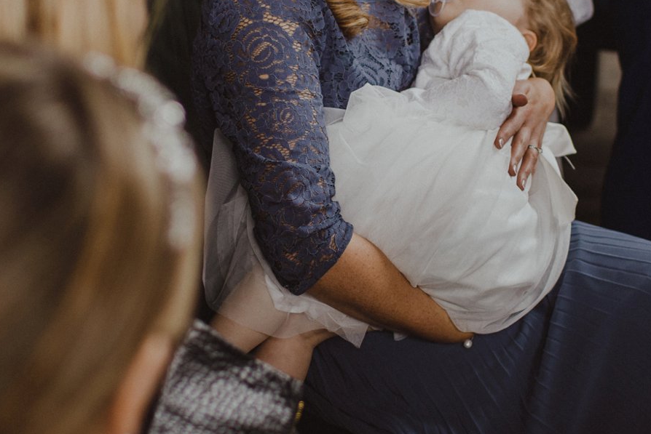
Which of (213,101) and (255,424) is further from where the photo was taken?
(213,101)

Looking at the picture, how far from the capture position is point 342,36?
208cm

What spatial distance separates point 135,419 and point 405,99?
1265 mm

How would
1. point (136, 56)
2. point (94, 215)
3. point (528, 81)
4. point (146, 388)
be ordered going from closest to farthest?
point (94, 215) < point (146, 388) < point (136, 56) < point (528, 81)

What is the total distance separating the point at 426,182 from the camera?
1917mm

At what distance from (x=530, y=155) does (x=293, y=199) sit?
55 centimetres

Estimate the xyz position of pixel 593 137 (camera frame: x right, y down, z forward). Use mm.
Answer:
(1120, -341, 4802)

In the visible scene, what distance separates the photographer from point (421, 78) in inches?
87.9

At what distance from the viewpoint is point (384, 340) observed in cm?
205

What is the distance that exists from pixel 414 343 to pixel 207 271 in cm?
41

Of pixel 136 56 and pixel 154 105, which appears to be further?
pixel 136 56

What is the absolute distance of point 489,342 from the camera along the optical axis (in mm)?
2089

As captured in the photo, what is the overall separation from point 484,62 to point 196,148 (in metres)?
0.57

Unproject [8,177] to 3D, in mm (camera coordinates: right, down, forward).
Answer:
(-212, -26, 722)

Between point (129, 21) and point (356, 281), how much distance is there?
0.83m

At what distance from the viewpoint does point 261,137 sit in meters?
1.83

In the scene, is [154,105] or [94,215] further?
[154,105]

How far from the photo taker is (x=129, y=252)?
30.4 inches

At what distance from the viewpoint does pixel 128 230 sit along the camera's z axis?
770 mm

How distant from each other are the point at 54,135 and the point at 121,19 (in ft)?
1.48

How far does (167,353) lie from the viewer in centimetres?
93

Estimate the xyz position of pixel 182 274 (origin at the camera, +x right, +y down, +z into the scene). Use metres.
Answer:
(-0.11, 0.04, 0.84)

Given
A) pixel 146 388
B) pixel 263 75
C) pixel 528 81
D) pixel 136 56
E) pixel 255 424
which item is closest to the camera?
pixel 146 388
